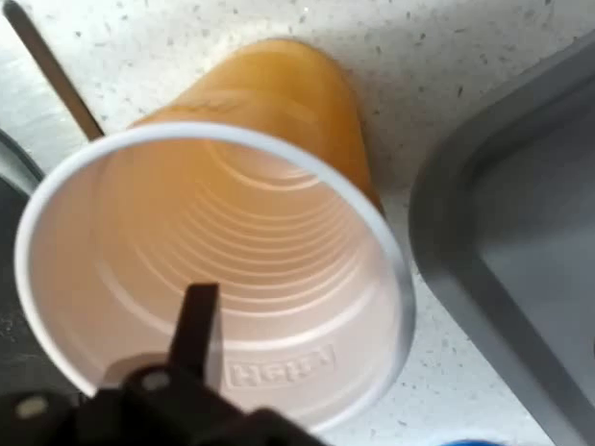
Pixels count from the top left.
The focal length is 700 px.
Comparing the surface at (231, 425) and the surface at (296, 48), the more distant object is the surface at (296, 48).
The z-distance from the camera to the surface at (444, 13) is 9.3 inches.
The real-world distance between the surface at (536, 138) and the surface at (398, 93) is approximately 2.0 inches.
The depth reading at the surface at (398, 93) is 9.9 inches.
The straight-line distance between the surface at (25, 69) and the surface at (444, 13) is 6.0 inches.
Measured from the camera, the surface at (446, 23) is 9.3 inches away.
